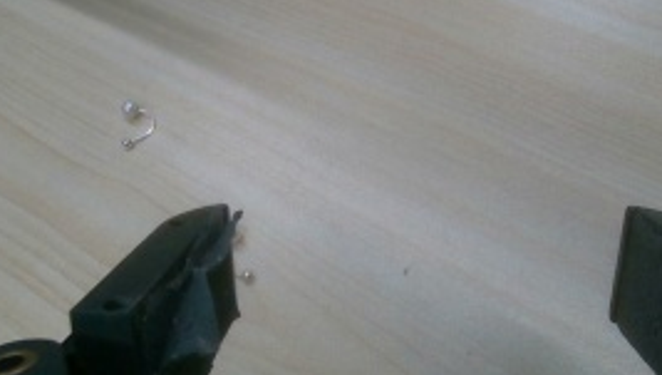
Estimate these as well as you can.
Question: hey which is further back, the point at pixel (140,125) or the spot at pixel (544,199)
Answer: the point at pixel (140,125)

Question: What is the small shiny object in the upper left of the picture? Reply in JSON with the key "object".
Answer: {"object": "curved metal piece with a ball at each end, like a piercing stud"}

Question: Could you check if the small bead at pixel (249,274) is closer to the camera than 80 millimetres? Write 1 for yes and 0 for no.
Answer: 0

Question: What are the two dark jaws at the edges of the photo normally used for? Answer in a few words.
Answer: Gripping and picking up objects

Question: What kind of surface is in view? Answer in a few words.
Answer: A pale wood-grain surface

